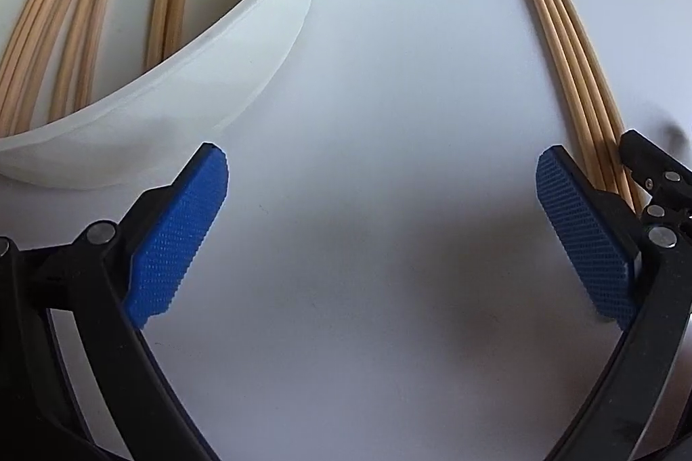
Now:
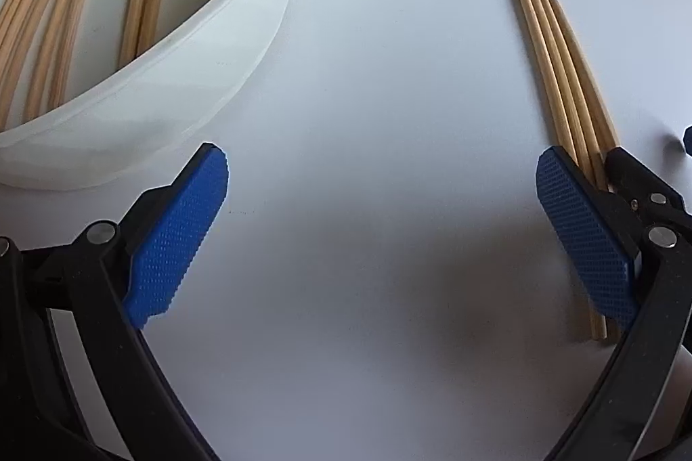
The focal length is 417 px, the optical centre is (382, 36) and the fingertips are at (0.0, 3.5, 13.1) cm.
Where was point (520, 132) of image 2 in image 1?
[534, 122]
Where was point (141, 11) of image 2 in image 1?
[166, 12]
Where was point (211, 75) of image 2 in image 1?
[242, 73]
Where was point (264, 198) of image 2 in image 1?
[279, 194]
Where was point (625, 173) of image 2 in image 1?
[638, 154]
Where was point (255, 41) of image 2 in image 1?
[281, 40]
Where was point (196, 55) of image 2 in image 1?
[228, 53]
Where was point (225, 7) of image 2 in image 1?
[256, 7]
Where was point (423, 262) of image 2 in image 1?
[427, 256]
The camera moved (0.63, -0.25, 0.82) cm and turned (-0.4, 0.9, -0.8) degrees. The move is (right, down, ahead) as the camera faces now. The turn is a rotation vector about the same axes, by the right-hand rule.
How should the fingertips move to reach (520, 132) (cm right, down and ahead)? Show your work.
In image 1: (534, 122)
Lens distortion: too large to triangulate
Estimated depth ≈ 19.1 cm
Right of the camera ≈ 6.7 cm
Down from the camera ≈ 4.7 cm
Offset = (right, down, depth) - fingertips = (6.7, 4.7, 19.1) - (0.0, 3.5, 13.1) = (6.7, 1.2, 6.0) cm
Is that point where the fingertips would close? no
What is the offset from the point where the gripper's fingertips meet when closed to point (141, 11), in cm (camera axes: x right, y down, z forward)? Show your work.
In image 1: (166, 12)
Lens distortion: too large to triangulate
Estimated depth ≈ 18.4 cm
Right of the camera ≈ -12.1 cm
Down from the camera ≈ -1.2 cm
Offset = (right, down, depth) - fingertips = (-12.1, -1.2, 18.4) - (0.0, 3.5, 13.1) = (-12.1, -4.7, 5.3) cm
Is that point where the fingertips would close? no
